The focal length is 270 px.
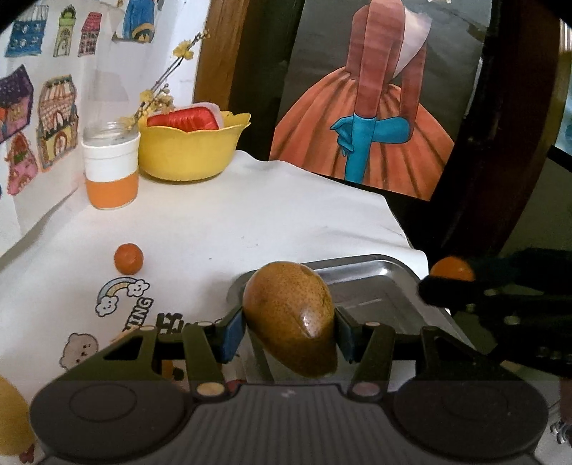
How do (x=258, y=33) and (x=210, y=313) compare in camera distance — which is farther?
(x=258, y=33)

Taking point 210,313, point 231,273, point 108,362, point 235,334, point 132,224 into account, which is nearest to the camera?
point 108,362

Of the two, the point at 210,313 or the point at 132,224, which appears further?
the point at 132,224

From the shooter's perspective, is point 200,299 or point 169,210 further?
point 169,210

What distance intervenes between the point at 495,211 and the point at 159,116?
0.941 meters

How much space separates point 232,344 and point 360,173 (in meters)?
0.789

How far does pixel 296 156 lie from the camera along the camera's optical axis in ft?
2.532

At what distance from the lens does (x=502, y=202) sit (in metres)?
0.635

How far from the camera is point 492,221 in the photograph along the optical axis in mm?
675

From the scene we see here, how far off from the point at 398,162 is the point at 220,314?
781 millimetres

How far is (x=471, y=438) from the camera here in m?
0.034

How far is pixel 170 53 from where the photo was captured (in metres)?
0.393

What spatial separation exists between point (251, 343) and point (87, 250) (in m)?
0.208

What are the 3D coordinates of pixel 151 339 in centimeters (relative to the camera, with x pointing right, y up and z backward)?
(-4.9, -3.3, -8.2)

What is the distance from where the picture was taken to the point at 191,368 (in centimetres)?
6.9

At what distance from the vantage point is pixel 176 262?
9.99 inches

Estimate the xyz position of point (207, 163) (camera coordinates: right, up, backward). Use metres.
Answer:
(-0.123, 0.128, -0.370)

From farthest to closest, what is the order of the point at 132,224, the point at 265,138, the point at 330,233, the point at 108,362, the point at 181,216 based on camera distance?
the point at 265,138 → the point at 330,233 → the point at 181,216 → the point at 132,224 → the point at 108,362

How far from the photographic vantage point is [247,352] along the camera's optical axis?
0.180 m

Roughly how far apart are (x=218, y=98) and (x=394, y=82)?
518 mm

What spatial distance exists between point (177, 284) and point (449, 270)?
22.4cm

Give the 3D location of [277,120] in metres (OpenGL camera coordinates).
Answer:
(-0.035, 0.369, -0.700)

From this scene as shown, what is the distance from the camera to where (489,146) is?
27.29 inches
